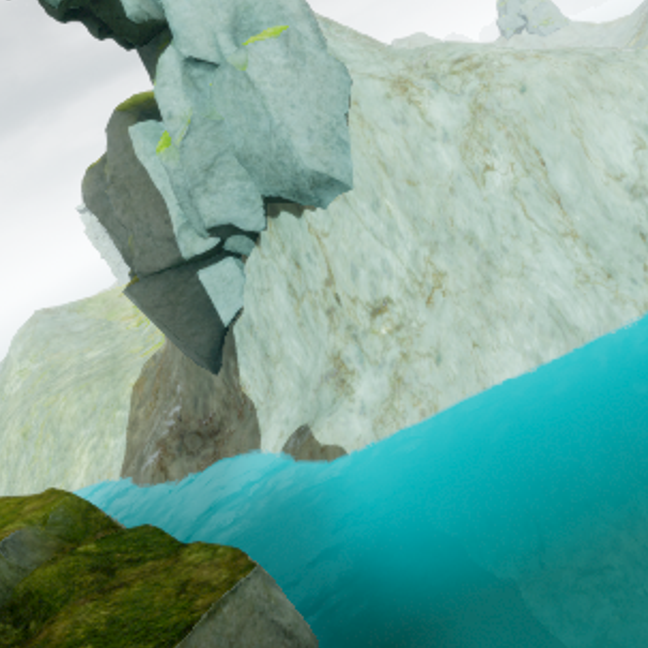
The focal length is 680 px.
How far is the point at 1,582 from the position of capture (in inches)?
512

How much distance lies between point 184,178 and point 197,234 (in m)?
2.74

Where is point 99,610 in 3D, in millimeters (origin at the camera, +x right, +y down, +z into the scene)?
(-3382, 4397, 12217)

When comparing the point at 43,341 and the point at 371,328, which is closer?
the point at 371,328

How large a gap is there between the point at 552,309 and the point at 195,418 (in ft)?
57.9

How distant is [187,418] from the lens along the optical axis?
1306 inches

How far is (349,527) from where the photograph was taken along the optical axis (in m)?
24.3

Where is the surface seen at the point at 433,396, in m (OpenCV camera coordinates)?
(3.84, 2.40, 23.62)

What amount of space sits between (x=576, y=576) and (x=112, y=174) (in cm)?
2281

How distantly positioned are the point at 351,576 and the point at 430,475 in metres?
4.24

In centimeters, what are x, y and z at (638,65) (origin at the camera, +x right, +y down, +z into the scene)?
(1142, -945, 2254)

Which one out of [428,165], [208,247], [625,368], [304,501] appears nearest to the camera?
[625,368]

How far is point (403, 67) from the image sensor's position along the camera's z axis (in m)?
25.8

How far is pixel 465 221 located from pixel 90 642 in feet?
55.6

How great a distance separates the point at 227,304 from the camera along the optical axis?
99.5 feet

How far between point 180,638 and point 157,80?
20.0 m

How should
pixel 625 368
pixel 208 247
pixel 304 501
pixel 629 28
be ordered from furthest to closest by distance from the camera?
1. pixel 629 28
2. pixel 208 247
3. pixel 304 501
4. pixel 625 368

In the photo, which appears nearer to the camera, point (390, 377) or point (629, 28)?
point (390, 377)

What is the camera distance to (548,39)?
67.4m

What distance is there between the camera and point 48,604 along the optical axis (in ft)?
41.9

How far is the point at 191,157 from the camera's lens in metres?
25.8

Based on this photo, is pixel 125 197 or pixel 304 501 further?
pixel 125 197

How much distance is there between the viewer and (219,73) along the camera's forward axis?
2472cm
